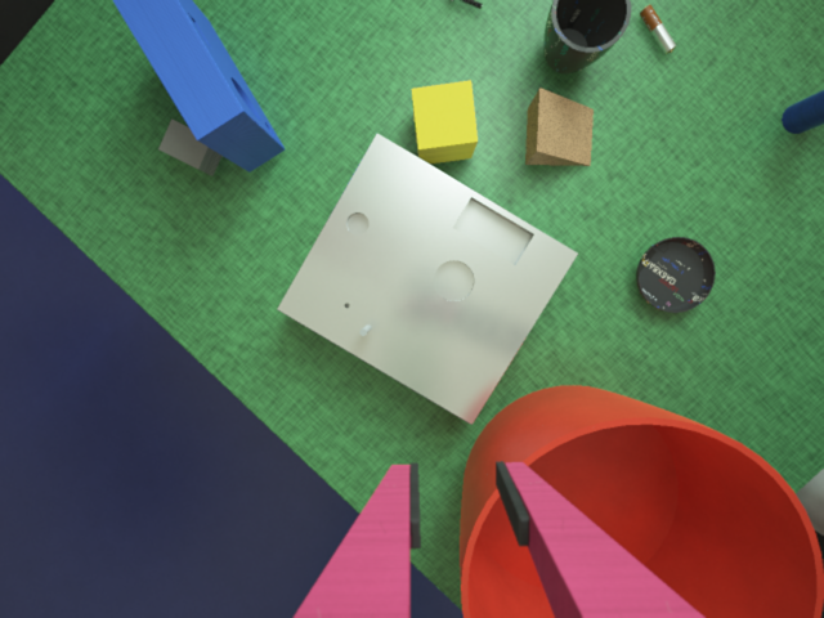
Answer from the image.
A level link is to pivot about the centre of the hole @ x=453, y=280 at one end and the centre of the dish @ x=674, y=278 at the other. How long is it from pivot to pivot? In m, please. 0.21
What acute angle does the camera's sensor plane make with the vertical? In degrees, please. 86
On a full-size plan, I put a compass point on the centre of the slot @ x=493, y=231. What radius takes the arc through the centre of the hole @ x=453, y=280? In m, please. 0.05
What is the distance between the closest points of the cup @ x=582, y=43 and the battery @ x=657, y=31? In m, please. 0.05
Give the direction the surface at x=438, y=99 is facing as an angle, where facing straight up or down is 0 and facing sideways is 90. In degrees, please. 0
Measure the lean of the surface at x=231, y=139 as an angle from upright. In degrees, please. 0
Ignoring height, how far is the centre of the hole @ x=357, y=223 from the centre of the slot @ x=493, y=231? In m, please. 0.12
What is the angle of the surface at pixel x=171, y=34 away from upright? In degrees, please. 90
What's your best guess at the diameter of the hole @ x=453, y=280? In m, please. 0.04
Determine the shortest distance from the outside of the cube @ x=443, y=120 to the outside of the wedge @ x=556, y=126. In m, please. 0.05
